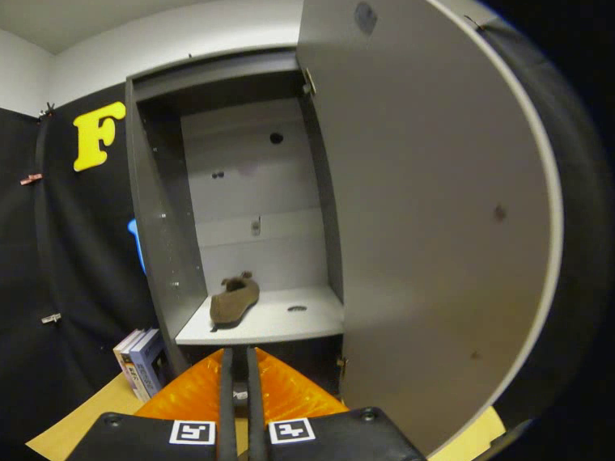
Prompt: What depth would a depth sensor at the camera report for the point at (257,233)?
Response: roughly 69.5 cm

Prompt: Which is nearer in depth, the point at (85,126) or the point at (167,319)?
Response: the point at (167,319)

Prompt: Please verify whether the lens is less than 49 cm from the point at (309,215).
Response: no

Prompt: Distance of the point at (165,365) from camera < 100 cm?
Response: yes

